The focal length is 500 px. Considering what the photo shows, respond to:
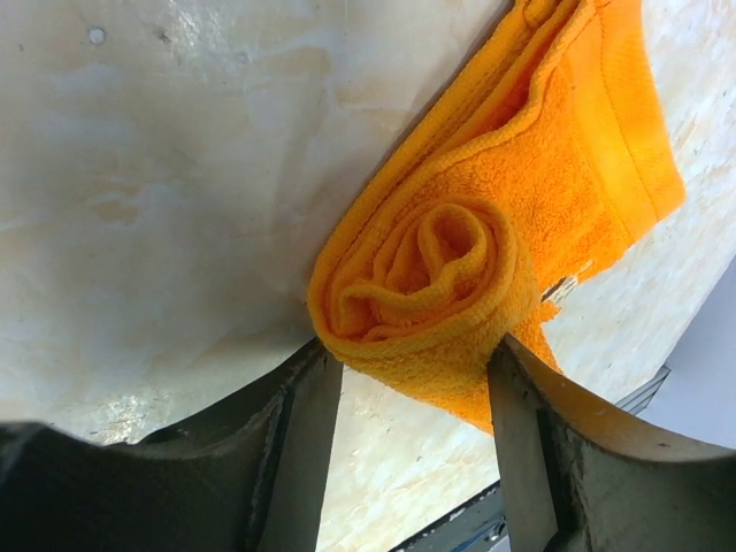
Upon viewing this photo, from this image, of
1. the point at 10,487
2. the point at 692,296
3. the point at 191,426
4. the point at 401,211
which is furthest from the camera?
the point at 692,296

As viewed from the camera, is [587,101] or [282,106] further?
[587,101]

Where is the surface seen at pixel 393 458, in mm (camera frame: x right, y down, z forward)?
(12, 85, 230)

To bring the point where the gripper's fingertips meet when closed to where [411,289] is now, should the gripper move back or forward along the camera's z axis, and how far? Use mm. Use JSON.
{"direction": "back", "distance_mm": 24}

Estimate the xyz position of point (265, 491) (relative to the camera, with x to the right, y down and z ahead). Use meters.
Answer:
(-0.015, 0.032, 0.076)

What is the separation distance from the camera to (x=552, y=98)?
13.4 cm

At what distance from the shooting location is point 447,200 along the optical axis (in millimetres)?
126

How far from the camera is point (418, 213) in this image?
0.411 ft

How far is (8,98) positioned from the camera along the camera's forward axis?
7.6cm

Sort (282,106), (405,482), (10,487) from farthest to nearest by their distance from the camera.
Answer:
(405,482), (282,106), (10,487)

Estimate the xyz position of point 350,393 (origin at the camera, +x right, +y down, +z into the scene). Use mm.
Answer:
(-6, 42, 176)

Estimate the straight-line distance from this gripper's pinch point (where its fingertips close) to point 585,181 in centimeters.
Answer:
8.3

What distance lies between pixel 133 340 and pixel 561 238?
139 millimetres

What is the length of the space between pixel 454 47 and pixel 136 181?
3.15 inches

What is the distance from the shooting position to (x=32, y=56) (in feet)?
0.245

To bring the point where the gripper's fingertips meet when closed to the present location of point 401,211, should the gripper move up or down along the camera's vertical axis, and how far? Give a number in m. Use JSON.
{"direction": "up", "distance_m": 0.036}

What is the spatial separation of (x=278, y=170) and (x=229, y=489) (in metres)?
0.069

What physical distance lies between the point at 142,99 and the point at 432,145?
68mm

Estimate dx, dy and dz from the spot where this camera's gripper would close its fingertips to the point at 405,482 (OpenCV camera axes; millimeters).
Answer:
(7, 87, 106)

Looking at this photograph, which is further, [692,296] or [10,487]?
[692,296]

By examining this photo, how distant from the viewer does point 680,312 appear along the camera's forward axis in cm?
52.6

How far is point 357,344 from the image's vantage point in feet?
0.383

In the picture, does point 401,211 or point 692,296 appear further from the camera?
point 692,296

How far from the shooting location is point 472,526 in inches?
15.30

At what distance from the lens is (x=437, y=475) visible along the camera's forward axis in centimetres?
28.3

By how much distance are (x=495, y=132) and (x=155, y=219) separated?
8.4 centimetres

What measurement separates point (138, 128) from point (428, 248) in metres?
0.066
